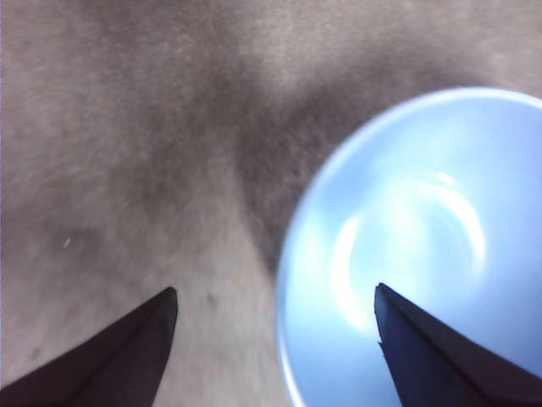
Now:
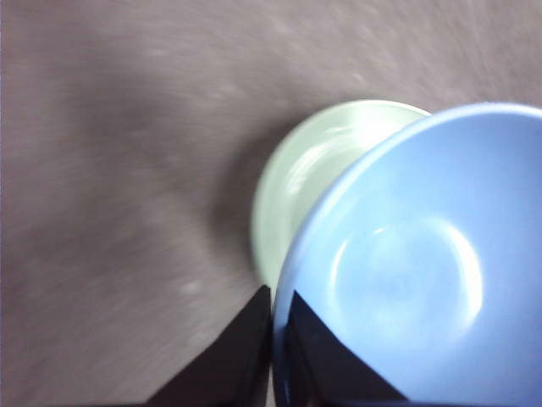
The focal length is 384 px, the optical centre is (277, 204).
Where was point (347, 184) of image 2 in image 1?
moved
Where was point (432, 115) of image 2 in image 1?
moved
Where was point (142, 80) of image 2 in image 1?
out of view
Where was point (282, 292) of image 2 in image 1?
moved
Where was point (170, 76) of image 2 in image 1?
out of view
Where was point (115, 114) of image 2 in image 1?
out of view
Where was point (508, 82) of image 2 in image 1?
out of view
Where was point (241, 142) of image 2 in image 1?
out of view
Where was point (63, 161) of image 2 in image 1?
out of view
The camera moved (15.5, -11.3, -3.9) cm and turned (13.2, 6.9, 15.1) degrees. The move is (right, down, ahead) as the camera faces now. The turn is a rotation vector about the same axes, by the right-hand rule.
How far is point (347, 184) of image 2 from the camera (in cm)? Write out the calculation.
Same point in image 1: it moved, so can't triangulate
Depth ≈ 11.2 cm
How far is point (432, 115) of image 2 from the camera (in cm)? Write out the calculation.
Same point in image 1: it moved, so can't triangulate
Depth ≈ 11.5 cm
